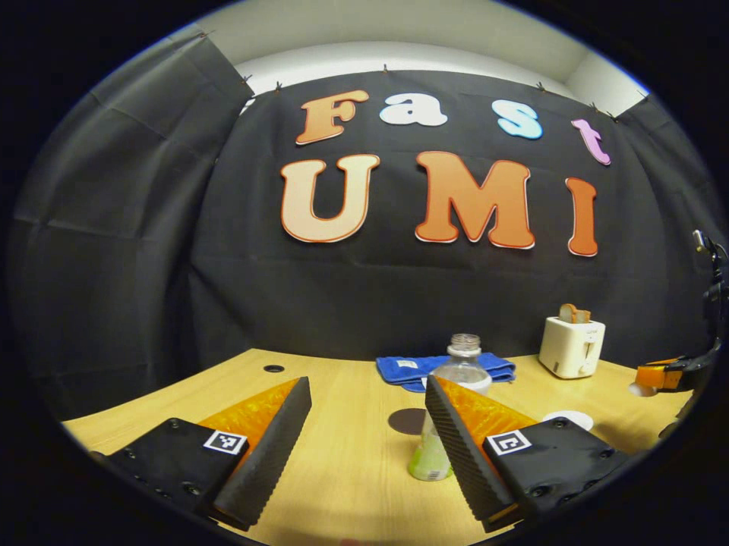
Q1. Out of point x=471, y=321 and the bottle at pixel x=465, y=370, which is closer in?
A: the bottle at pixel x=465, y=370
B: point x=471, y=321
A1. A

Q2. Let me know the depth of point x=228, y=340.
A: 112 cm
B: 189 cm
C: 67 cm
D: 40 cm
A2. C

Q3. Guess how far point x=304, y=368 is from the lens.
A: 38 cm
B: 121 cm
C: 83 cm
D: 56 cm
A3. D

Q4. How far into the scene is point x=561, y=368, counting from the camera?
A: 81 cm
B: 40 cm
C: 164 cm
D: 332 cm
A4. B

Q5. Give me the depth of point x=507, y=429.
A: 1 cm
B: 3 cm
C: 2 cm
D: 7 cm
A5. D

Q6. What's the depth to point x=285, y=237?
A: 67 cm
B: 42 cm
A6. A

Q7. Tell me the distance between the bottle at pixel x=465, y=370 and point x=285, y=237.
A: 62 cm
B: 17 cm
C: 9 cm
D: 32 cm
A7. A

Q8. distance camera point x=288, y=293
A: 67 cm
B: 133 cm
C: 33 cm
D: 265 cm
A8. A

